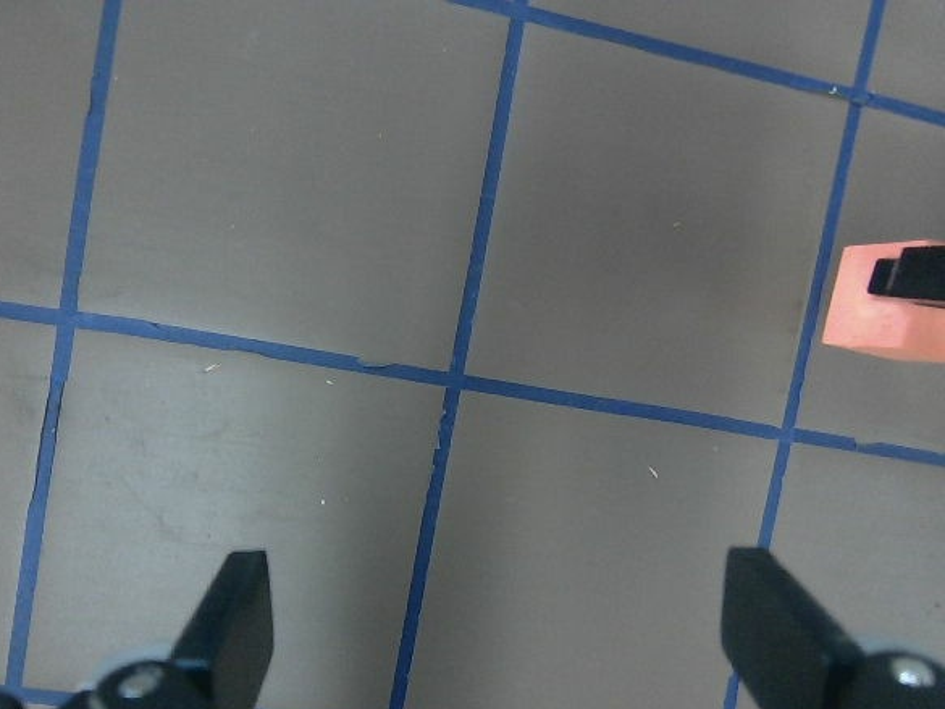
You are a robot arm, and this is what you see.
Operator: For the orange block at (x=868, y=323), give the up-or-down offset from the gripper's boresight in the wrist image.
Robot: Up: 1.7 cm.
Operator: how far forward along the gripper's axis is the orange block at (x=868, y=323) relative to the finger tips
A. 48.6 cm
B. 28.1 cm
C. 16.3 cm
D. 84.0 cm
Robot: B
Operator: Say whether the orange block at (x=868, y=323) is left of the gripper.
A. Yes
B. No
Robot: B
